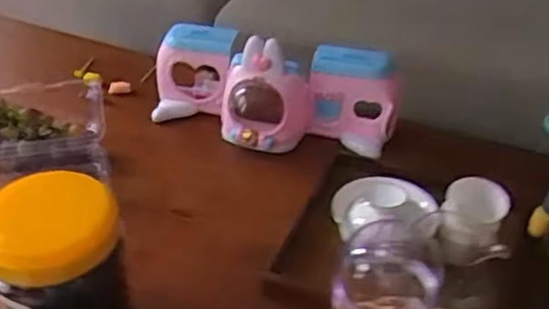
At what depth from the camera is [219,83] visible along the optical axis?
29.30 inches

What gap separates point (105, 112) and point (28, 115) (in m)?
0.10

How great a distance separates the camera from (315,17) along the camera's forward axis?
115.3 centimetres

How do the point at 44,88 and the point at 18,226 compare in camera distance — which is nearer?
the point at 18,226

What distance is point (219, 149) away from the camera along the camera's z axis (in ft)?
2.36

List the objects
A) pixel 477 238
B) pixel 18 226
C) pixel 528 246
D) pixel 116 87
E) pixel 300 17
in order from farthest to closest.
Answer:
1. pixel 300 17
2. pixel 116 87
3. pixel 528 246
4. pixel 477 238
5. pixel 18 226

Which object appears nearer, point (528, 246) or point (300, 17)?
point (528, 246)

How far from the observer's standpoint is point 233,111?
721mm

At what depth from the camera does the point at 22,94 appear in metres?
0.74

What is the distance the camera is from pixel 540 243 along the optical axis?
2.019 ft

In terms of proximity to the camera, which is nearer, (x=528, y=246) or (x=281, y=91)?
(x=528, y=246)

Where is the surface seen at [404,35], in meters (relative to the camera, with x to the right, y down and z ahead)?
(0.220, -0.201, 1.131)

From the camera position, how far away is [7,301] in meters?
0.44

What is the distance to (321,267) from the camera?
0.56 m

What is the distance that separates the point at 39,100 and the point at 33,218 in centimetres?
35.0

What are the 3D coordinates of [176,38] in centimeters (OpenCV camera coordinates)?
(-10.9, -12.8, 72.4)

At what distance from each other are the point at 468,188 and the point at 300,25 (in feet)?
2.22

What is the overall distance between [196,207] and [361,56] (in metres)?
0.23

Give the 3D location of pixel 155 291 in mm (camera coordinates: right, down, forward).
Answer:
(-104, 118, 561)

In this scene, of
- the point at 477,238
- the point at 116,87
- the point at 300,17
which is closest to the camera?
the point at 477,238

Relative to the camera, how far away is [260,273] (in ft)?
1.83

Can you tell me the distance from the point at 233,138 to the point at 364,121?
0.472ft

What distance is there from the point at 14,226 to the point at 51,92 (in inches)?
13.73
